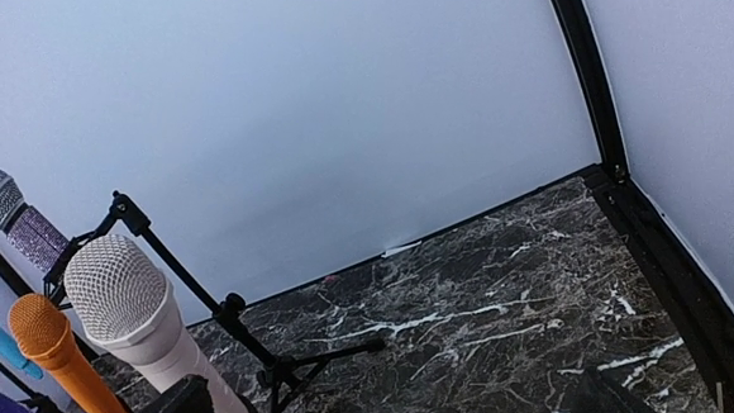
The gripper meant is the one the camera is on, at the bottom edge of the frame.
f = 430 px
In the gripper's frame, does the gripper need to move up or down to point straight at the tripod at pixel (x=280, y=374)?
down
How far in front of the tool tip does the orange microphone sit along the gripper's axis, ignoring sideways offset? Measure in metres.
0.103 metres
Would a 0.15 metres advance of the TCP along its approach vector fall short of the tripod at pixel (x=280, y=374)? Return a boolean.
true
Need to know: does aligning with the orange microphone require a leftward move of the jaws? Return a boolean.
true
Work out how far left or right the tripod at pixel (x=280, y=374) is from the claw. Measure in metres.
left by 0.127 metres
